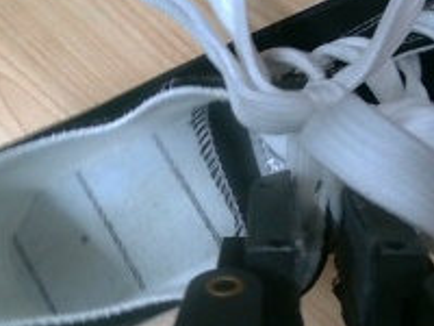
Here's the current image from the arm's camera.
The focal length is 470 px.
Does point x=35, y=90 sit beyond the 33 centimetres mark from the camera? Reply YES or NO.
Answer: NO
Check whether the distance from the camera to point x=216, y=311 is below 3.9 centimetres. Reply YES or NO.
Answer: NO
Which object has the greater depth, point x=59, y=57 or point x=263, y=231?
Answer: point x=59, y=57
Nearer to camera: point x=398, y=313, or point x=81, y=1?
Answer: point x=398, y=313
what is distance of point x=278, y=207 to the camera
Use cm.
Answer: 9.0
